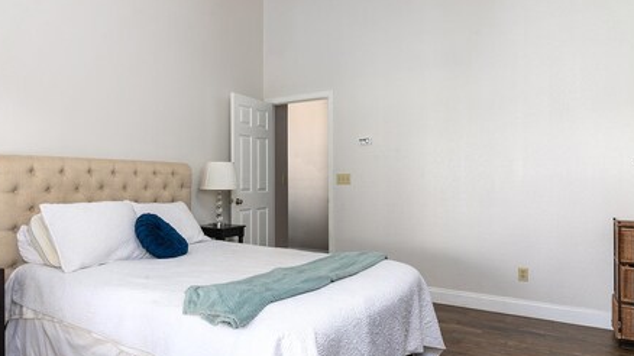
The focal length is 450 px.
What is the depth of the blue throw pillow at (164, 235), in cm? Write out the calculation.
Endpoints: (139, 215), (180, 256)
True size ≈ 37.8 cm
Apparent size = √((180 − 139)² + (256 − 215)²) = 58 px
Distance = focal length × true size / apparent size = 450 × 37.8 / 58 = 293.3 cm
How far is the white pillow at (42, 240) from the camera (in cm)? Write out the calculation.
Endpoints: (33, 215), (56, 267)
True size ≈ 32.6 cm
Apparent size = √((56 − 33)² + (267 − 215)²) = 57 px
Distance = focal length × true size / apparent size = 450 × 32.6 / 57 = 257.4 cm
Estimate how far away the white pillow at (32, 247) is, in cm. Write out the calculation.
Endpoints: (22, 225), (41, 264)
True size ≈ 25.6 cm
Apparent size = √((41 − 22)² + (264 − 225)²) = 43 px
Distance = focal length × true size / apparent size = 450 × 25.6 / 43 = 267.9 cm
